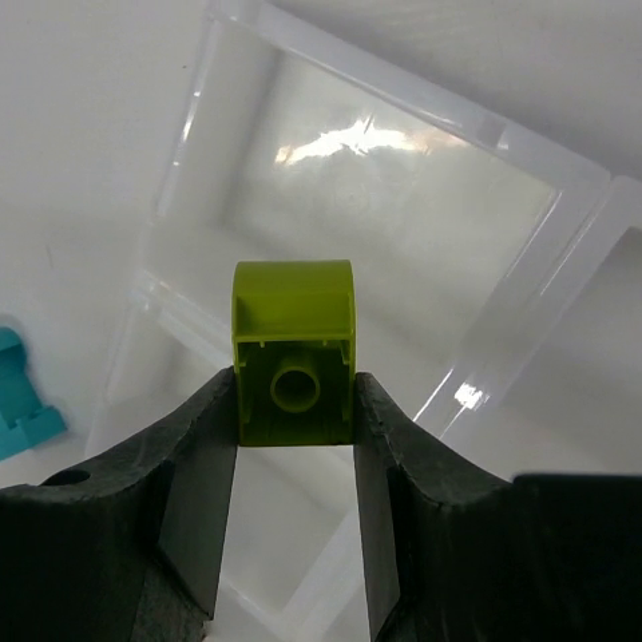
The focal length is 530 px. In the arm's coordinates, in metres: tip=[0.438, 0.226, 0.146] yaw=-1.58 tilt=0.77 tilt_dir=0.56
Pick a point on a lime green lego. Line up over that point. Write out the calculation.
Lime green lego: at (294, 308)
Spot straight below the gripper: (296, 383)
Offset right in the picture ≈ 0.004 m
Offset up in the picture ≈ 0.023 m
Picture right, in the arm's axes = (cos(yaw), sin(yaw)) = (cos(-1.58), sin(-1.58)) = (-0.009, -1.000)
Picture up, in the arm's axes = (-sin(yaw), cos(yaw)) = (1.000, -0.009)
Move = offset right * picture right + offset up * picture up = 0.004 * (-0.009, -1.000) + 0.023 * (1.000, -0.009) = (0.023, -0.004) m
Goal = tip + move = (0.438, 0.226) + (0.023, -0.004) = (0.461, 0.222) m
Distance to move = sqrt(0.023^2 + (-0.004)^2) = 0.023 m
Lined up before moving (within 0.02 m)? 0.023 >= 0.02, so no
